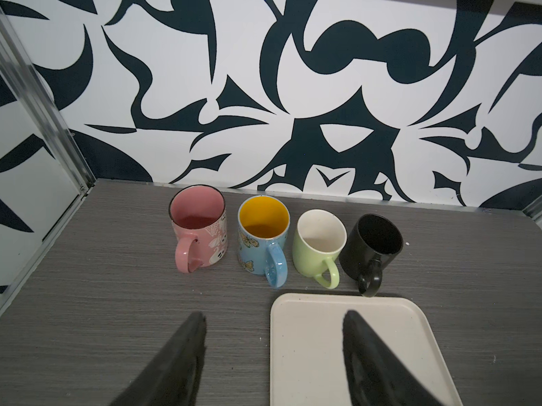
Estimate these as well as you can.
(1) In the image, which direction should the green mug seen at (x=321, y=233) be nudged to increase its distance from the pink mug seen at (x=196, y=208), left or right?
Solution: right
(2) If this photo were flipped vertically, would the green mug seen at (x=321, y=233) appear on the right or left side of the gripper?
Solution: right
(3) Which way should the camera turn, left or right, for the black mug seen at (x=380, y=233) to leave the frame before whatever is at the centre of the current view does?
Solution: left
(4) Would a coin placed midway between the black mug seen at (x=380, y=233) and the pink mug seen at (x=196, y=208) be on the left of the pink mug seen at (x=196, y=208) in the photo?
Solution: no
